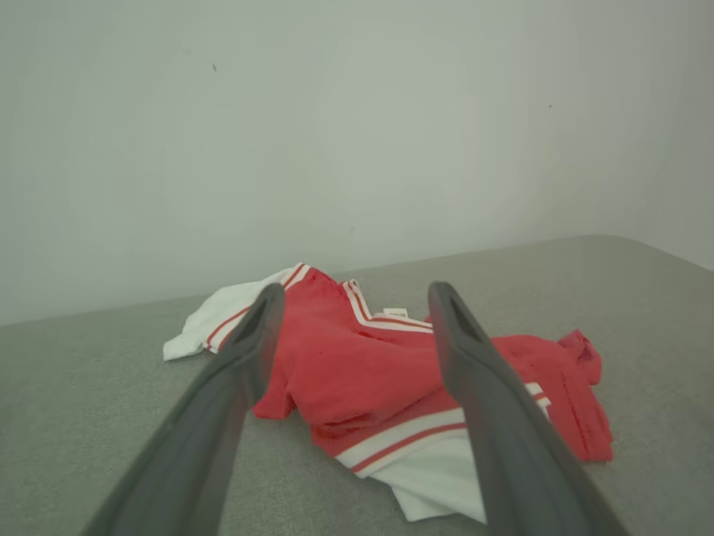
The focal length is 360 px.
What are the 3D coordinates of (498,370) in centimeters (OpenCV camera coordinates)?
(3.1, 2.2, 7.7)

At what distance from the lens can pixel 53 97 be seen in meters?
0.41

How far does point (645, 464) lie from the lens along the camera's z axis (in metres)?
0.23

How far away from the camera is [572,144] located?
711mm

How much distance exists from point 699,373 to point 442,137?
1.524 ft

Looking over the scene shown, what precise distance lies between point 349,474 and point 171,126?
469mm

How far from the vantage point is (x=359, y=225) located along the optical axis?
2.050 feet

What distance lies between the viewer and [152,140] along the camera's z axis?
0.47m

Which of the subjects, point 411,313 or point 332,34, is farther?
point 332,34

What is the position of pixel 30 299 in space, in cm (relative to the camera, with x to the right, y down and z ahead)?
(-46.1, 4.4, 48.4)

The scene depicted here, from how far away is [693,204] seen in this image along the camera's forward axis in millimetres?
923

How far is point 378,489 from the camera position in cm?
21.2

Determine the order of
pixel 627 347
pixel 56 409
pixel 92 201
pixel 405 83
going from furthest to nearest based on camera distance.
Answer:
pixel 405 83 > pixel 92 201 > pixel 627 347 > pixel 56 409

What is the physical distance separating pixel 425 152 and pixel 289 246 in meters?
0.28

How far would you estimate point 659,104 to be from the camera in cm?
74.4

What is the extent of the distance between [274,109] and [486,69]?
1.151 feet

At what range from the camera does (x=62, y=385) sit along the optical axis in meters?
0.28

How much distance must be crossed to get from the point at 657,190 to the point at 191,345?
104.6 centimetres

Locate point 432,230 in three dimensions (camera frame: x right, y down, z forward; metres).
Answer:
(0.141, -0.070, 0.678)

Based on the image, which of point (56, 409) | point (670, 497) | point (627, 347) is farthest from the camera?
point (627, 347)

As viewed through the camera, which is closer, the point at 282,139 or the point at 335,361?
the point at 335,361

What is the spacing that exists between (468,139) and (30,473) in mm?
680

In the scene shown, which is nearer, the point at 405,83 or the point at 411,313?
the point at 411,313
